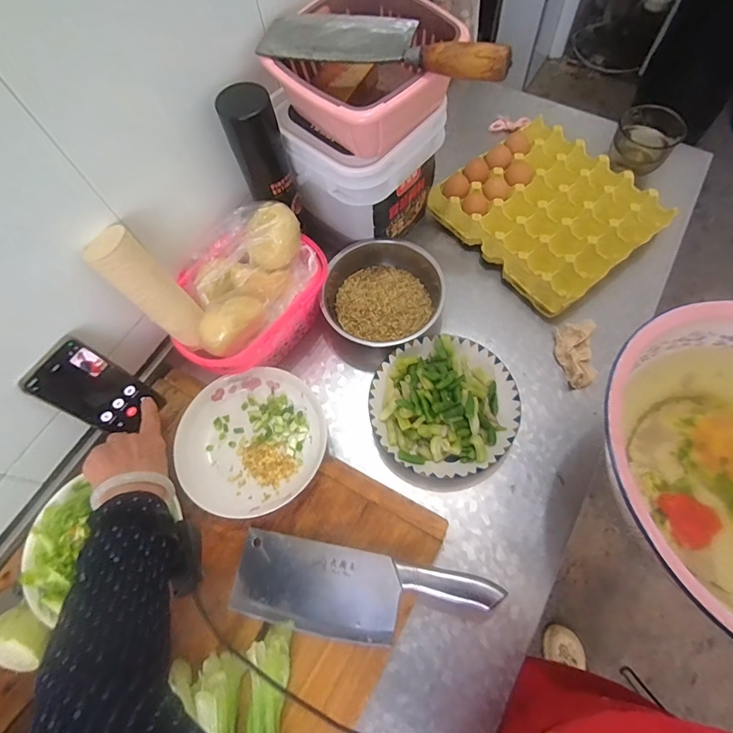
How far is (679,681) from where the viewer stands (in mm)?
1102

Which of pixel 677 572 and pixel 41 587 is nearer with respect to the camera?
pixel 677 572

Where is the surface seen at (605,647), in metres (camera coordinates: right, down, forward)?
(0.650, 0.762, 1.157)

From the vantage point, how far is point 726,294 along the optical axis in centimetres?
160.3

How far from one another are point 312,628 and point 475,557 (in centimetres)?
21.3

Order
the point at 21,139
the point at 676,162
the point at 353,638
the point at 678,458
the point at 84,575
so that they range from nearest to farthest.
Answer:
the point at 84,575 < the point at 678,458 < the point at 353,638 < the point at 21,139 < the point at 676,162

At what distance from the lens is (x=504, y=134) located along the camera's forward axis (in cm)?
82.2

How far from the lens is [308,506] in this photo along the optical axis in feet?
1.817

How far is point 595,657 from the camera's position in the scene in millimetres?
1151

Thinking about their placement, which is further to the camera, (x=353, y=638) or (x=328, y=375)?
(x=328, y=375)

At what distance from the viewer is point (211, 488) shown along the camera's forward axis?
0.558 m

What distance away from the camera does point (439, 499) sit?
1.884ft

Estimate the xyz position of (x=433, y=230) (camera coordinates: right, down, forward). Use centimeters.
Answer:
(12.1, -24.3, 76.4)

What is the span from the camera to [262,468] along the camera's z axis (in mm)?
559

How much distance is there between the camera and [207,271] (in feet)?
1.859

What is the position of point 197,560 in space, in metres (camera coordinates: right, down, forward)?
(-0.172, 0.198, 0.452)

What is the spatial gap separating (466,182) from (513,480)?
0.485m

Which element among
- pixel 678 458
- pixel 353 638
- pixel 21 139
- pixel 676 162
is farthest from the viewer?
pixel 676 162

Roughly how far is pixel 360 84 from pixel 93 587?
0.619 metres

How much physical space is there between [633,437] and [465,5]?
33.58 inches

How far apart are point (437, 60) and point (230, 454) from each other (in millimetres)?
529

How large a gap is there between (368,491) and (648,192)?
0.647 metres

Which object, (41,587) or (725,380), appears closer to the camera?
(725,380)
